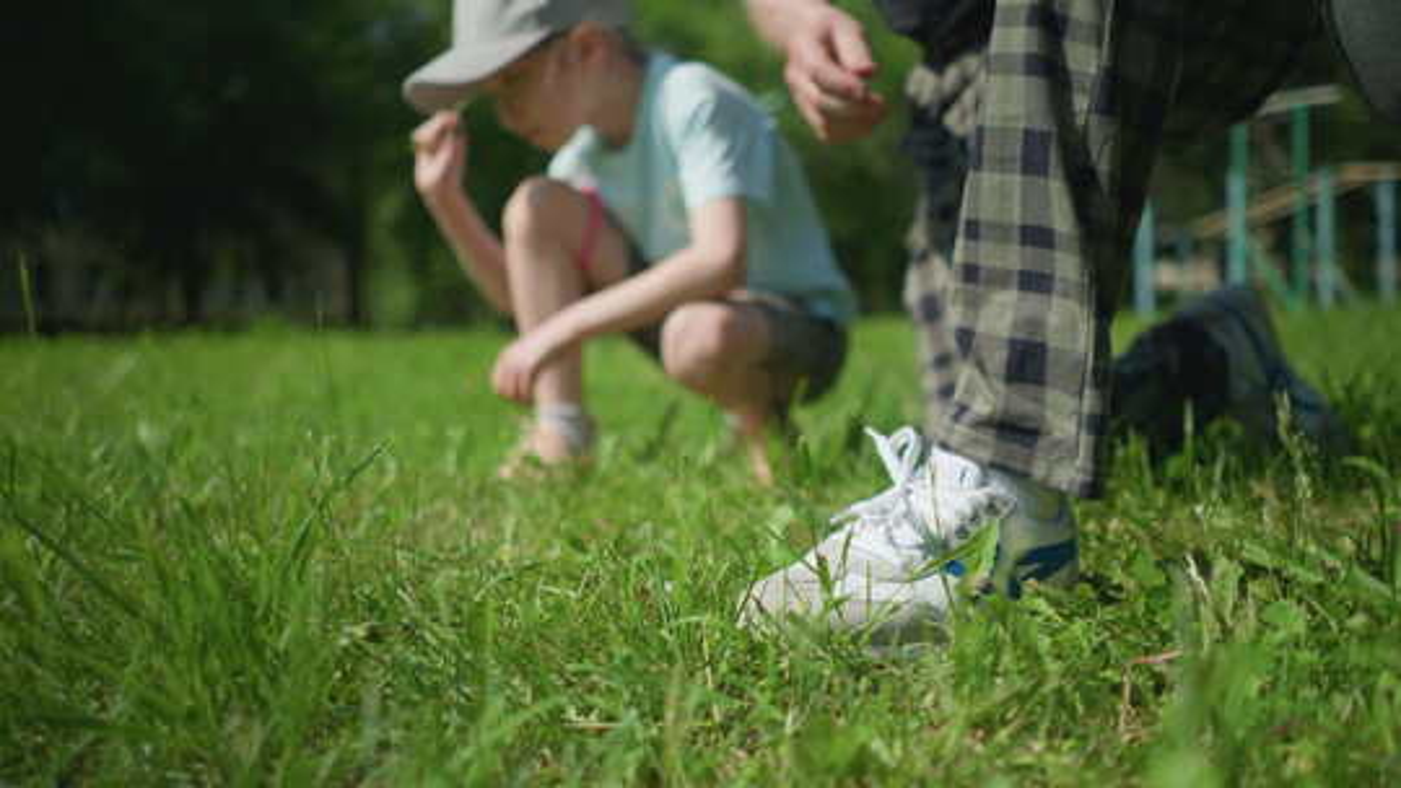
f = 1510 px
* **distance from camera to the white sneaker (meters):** 1.09
